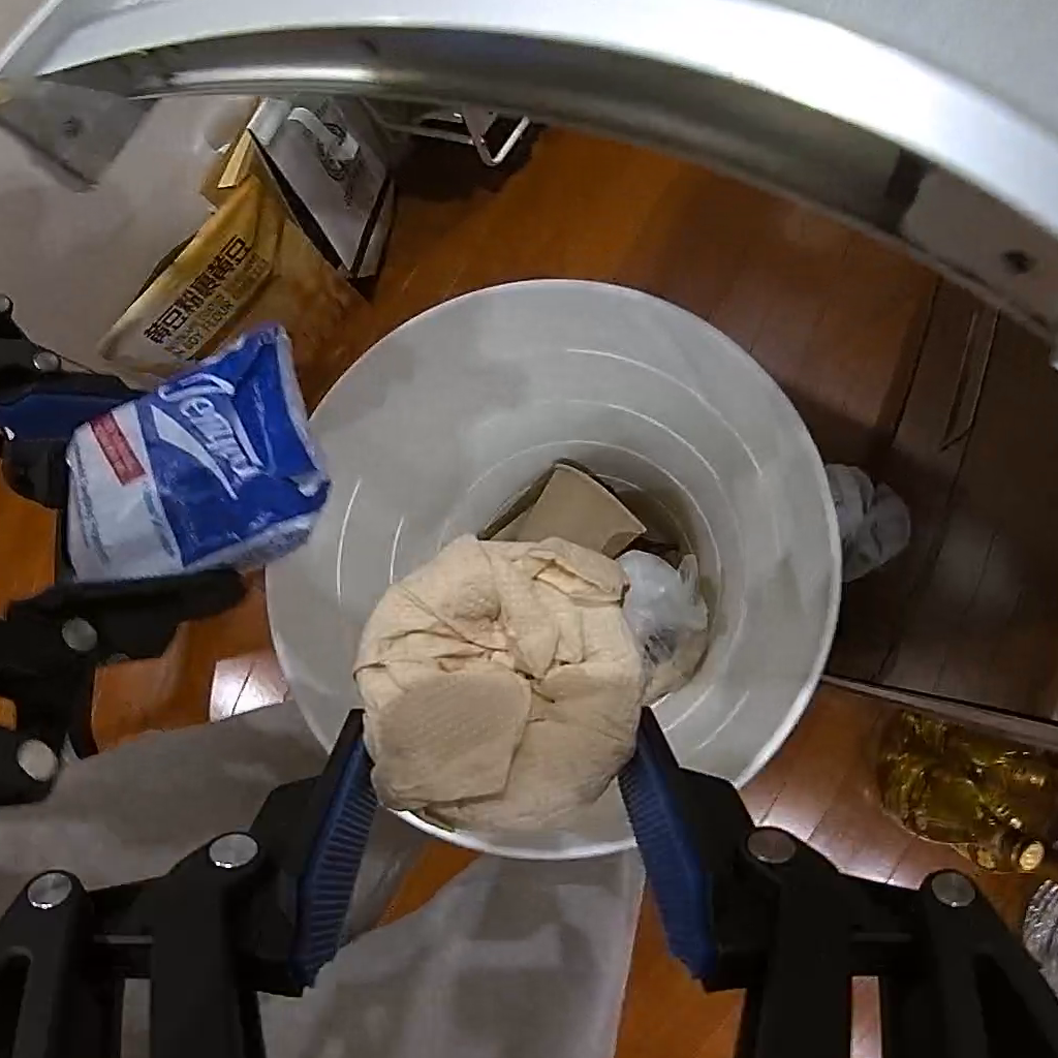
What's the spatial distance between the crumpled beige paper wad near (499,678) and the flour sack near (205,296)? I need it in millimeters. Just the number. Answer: 693
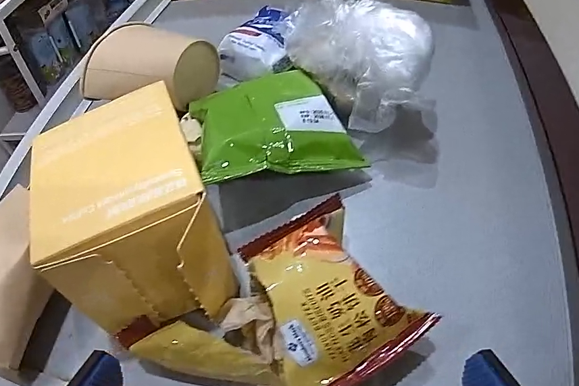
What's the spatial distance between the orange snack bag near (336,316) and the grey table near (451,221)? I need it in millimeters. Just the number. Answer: 102
